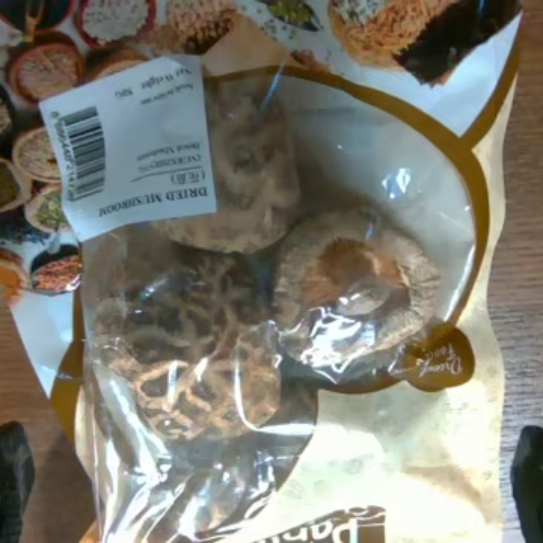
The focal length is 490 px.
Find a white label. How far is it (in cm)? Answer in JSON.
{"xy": [124, 122], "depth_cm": 12.5}
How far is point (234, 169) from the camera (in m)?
0.123
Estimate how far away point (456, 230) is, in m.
0.133
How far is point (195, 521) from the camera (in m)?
0.139
